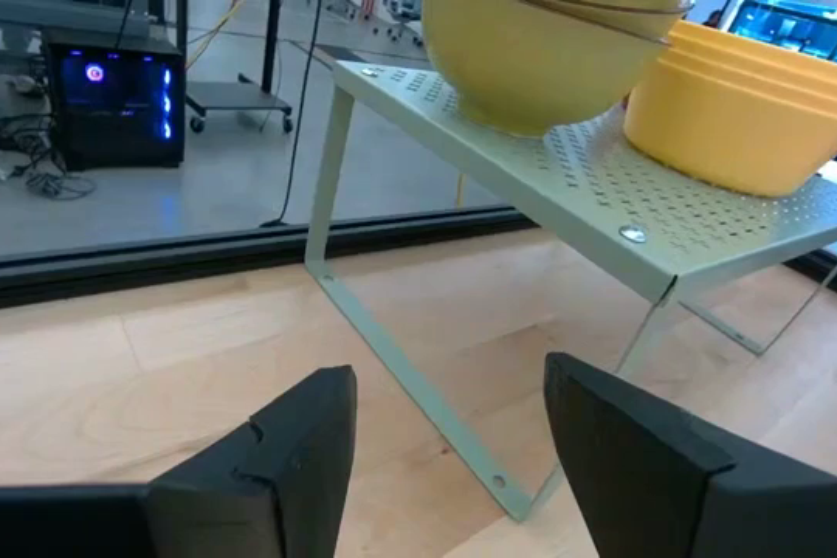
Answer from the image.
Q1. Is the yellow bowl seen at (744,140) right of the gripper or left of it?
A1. Measured against the claw, the yellow bowl seen at (744,140) lies right.

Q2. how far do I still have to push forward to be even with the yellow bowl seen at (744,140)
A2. The forward distance from the fingertips along the gripper's axis to the yellow bowl seen at (744,140) is 15.2 centimeters.

